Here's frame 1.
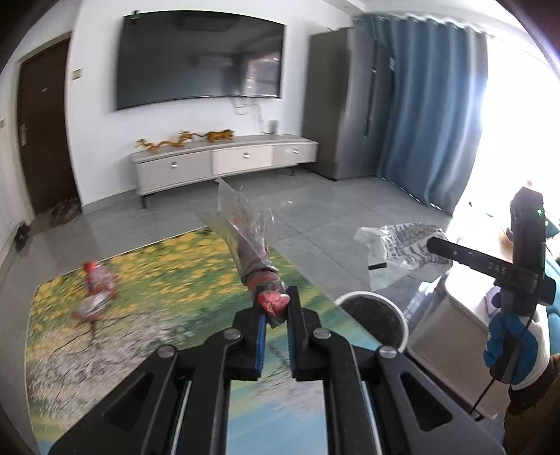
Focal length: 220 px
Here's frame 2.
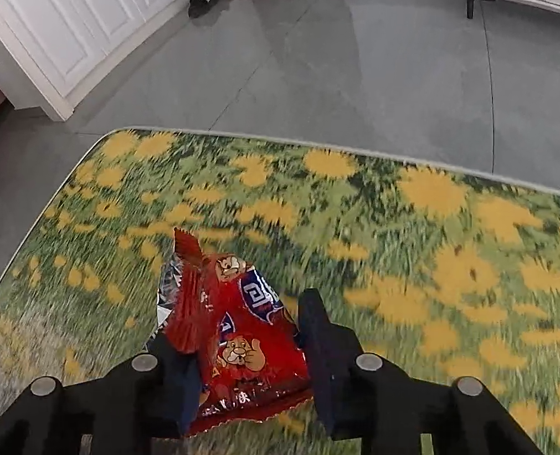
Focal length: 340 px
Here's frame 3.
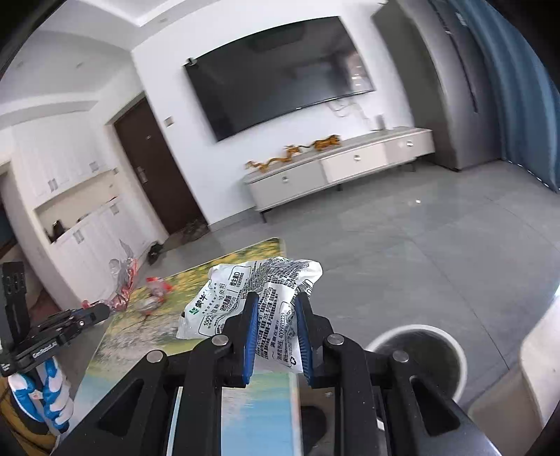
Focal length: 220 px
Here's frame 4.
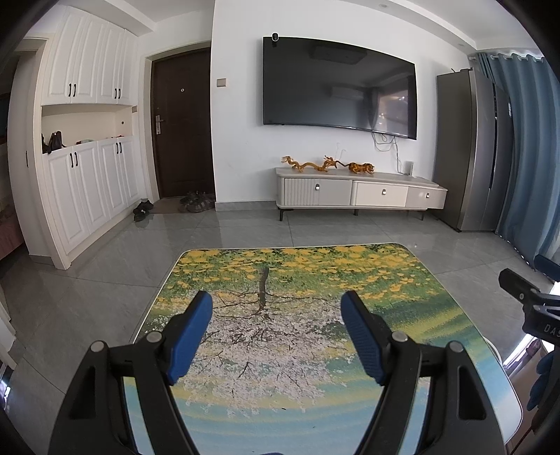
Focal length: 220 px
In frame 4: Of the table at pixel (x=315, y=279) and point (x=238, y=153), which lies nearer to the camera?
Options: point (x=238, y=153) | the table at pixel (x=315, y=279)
the table at pixel (x=315, y=279)
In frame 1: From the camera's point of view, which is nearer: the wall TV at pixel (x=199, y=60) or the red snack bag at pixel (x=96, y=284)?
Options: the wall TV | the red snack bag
the red snack bag
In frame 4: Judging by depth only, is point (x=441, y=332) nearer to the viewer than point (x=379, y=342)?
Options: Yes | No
No
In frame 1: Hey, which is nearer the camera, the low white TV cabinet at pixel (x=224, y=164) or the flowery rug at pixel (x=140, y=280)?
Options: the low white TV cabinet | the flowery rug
the flowery rug
